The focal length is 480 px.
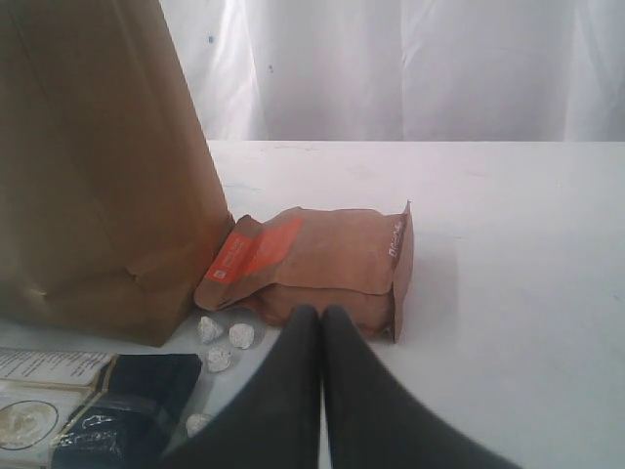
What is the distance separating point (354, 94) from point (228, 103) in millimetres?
232

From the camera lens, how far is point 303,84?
2.646 feet

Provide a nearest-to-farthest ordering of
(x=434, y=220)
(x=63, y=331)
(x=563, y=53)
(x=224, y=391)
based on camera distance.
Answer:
(x=224, y=391), (x=63, y=331), (x=434, y=220), (x=563, y=53)

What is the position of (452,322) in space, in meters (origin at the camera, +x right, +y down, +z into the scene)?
(0.112, 0.087, 0.384)

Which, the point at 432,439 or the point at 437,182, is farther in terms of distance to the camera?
the point at 437,182

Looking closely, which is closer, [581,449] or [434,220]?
[581,449]

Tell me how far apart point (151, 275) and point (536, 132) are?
2.136ft

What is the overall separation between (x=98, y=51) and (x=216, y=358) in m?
0.226

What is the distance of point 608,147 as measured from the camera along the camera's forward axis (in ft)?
2.146

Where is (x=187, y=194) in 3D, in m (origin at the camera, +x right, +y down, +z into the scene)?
(-0.103, -0.015, 0.401)

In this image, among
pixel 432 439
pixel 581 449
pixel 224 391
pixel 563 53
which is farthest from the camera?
pixel 563 53

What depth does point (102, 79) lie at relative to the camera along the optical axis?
30.6 centimetres

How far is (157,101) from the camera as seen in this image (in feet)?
1.134

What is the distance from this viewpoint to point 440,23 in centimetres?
71.9

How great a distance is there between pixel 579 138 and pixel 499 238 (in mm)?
397

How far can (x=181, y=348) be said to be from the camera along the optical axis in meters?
0.390

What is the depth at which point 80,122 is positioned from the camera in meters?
0.304

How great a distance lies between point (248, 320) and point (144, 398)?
0.114 meters

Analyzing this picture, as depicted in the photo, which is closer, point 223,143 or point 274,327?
point 274,327

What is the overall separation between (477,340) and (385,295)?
7.8 cm

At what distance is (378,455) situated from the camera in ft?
0.203

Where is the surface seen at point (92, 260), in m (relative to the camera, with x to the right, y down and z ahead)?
(-0.164, 0.035, 0.362)

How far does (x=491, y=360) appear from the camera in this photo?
34.8cm
